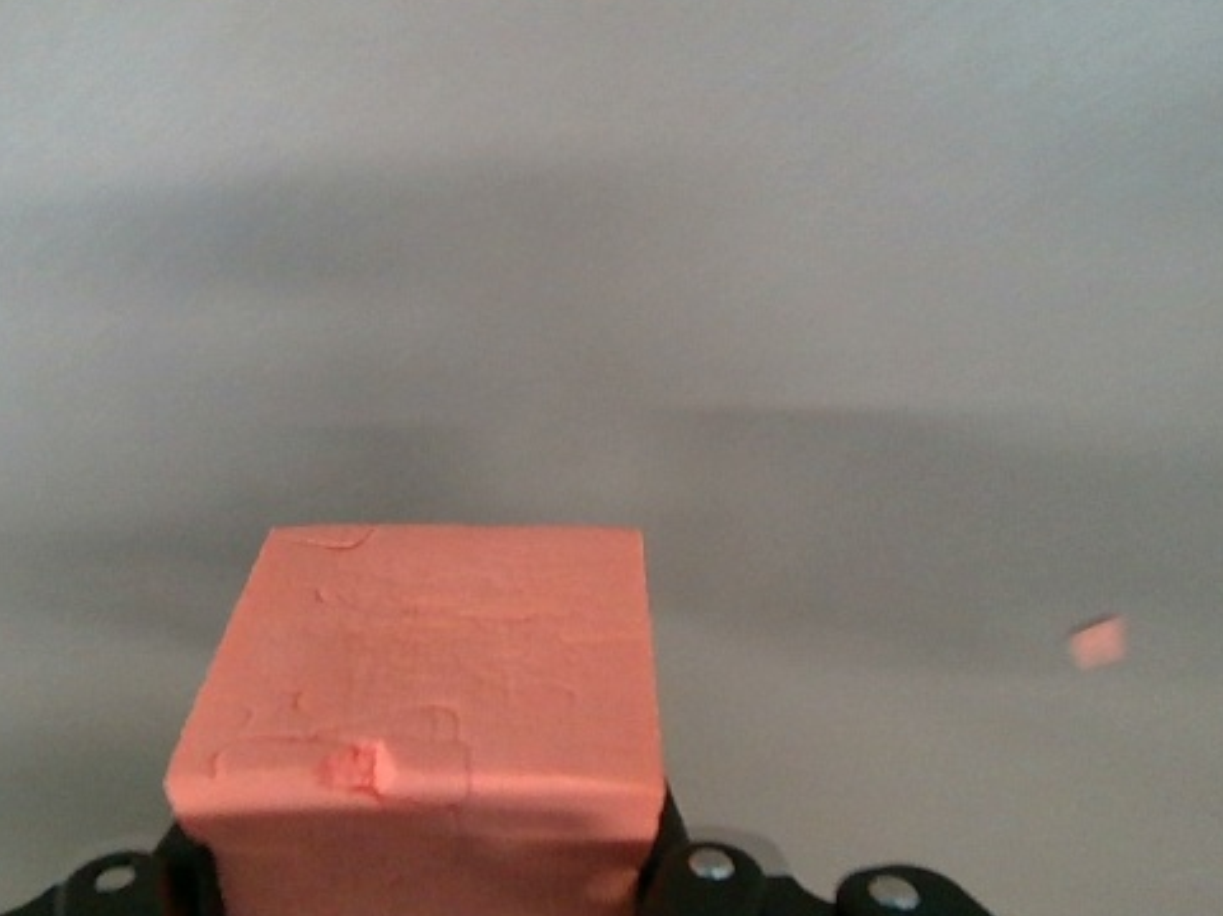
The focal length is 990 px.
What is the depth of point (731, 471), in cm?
27.0
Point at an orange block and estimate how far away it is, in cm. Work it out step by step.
Pixel: (418, 772)
Edges: (169, 773), (662, 773)
Size in the image = 662 - 169 = 493 px
Physical size ≈ 6.1 cm
Distance from the camera = focal length · physical size / size in the image = 990 · 6.1 / 493 = 12.2 cm
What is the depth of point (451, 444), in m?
0.286
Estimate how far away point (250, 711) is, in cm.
13.0
